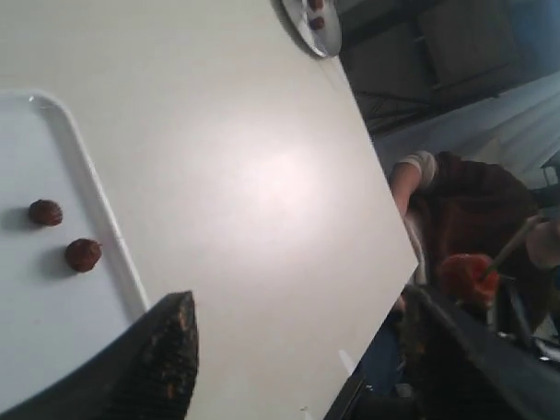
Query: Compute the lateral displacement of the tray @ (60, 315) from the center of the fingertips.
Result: left: 187 mm
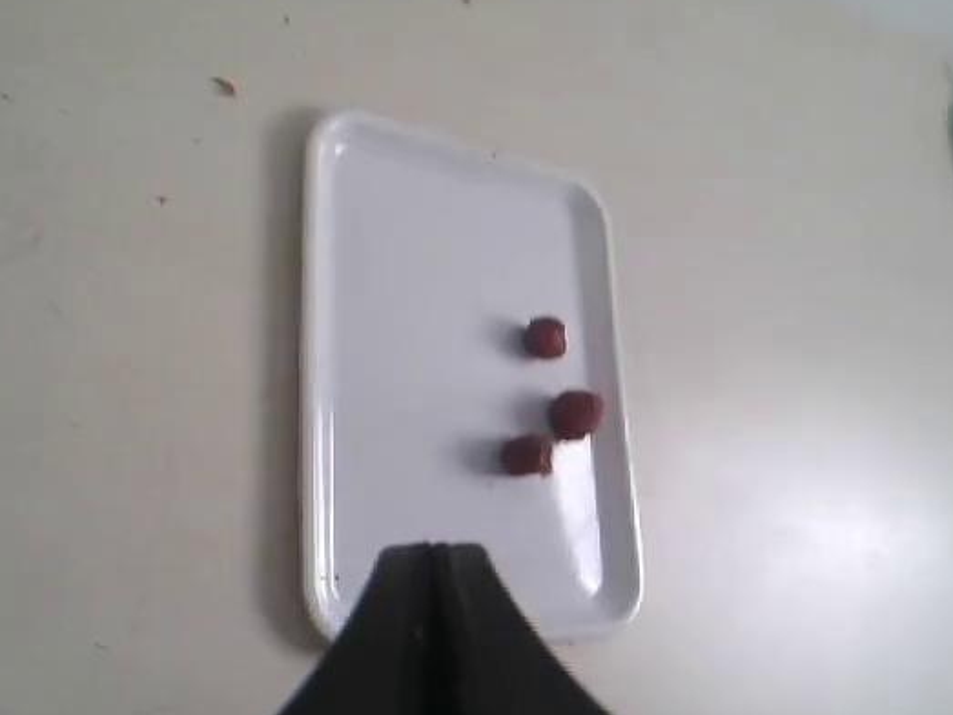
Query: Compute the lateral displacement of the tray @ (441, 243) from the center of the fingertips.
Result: right: 10 mm
